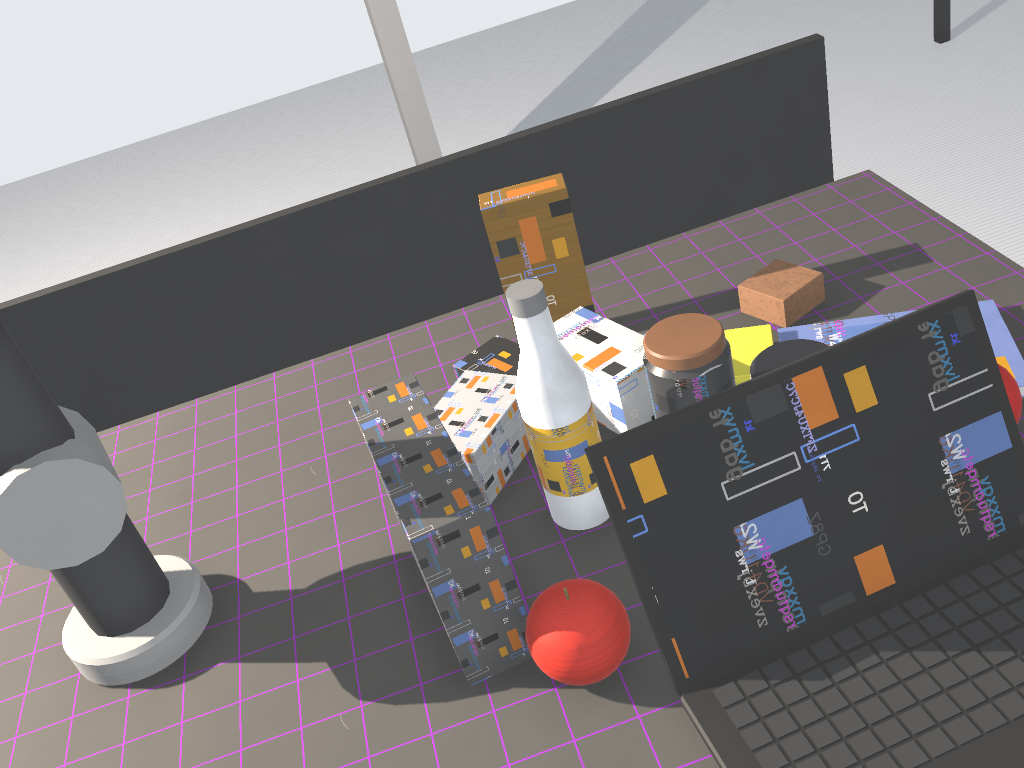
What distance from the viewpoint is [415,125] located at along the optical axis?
3140mm

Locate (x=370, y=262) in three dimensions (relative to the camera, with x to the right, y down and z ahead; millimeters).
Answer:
(-186, -159, 1330)

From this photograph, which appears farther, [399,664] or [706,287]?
[706,287]

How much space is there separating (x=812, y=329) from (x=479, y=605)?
483 mm

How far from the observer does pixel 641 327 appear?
44.35 inches

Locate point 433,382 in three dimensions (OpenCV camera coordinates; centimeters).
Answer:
(-8.8, -0.2, 113.8)

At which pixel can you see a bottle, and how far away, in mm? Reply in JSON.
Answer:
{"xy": [555, 411], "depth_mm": 815}

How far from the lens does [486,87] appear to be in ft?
14.470

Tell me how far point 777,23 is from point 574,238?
11.622 ft

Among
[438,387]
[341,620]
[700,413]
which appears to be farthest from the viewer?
[438,387]

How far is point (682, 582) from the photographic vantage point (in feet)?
2.322

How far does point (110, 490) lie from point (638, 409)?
18.48 inches

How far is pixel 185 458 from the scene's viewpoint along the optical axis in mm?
1136

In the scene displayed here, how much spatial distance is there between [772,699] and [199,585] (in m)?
0.505

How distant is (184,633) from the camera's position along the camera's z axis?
87.6 cm

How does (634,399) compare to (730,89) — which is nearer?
(634,399)

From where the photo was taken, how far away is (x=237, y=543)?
99.0 centimetres

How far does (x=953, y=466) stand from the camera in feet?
2.420
